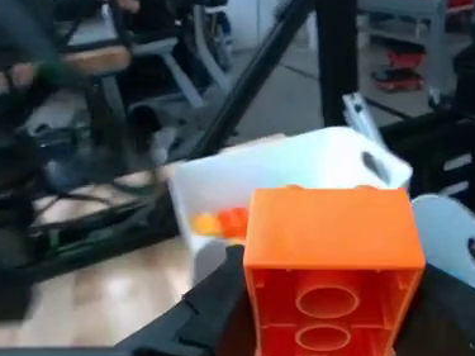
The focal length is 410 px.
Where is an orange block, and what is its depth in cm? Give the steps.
Position in the image: (333, 280)
Edge pixels: (249, 298), (418, 283)
Apparent size = sqrt((418 - 249)^2 + (298 - 283)^2) = 170 px
Real size ≈ 3.2 cm
Distance = focal length * real size / apparent size = 410 * 3.2 / 170 = 7.7 cm
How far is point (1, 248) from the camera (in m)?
0.385
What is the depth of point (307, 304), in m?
0.085
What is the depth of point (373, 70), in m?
2.869
